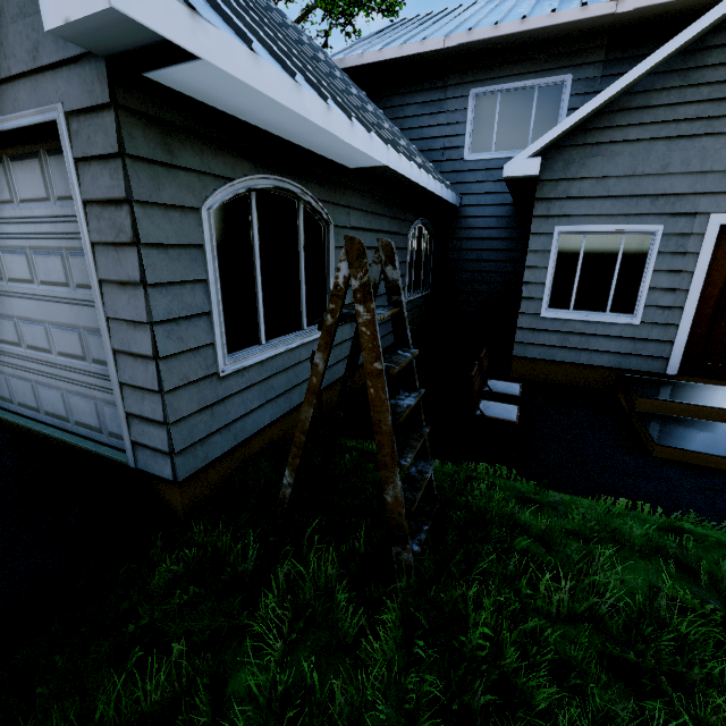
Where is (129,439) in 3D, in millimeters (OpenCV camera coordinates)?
(-1845, 606, 2873)

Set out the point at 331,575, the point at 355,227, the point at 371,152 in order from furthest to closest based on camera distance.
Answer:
1. the point at 355,227
2. the point at 371,152
3. the point at 331,575

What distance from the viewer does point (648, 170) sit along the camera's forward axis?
4.93 metres

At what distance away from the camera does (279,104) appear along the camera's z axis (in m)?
2.59

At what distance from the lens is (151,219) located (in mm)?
2326

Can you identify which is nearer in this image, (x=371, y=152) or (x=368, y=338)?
(x=368, y=338)

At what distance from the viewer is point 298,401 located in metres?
4.22

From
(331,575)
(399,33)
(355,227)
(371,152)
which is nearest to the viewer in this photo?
(331,575)

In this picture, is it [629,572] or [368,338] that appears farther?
[629,572]

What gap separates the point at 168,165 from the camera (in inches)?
94.0

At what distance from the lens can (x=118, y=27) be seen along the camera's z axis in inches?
66.7

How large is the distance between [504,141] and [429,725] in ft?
31.6

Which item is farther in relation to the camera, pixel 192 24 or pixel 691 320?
pixel 691 320

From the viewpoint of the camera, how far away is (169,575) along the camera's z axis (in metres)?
2.51

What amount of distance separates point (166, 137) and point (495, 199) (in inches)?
307

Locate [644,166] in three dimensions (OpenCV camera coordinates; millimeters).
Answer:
(3834, -2677, 4938)

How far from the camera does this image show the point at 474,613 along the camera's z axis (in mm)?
2191

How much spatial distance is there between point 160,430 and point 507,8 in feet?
36.3

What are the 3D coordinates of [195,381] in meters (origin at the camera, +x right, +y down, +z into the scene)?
(-1.31, 0.15, 2.83)

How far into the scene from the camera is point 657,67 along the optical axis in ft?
15.2

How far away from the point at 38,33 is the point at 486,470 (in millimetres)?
4714

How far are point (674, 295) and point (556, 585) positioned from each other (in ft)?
16.1

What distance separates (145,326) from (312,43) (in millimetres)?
7656
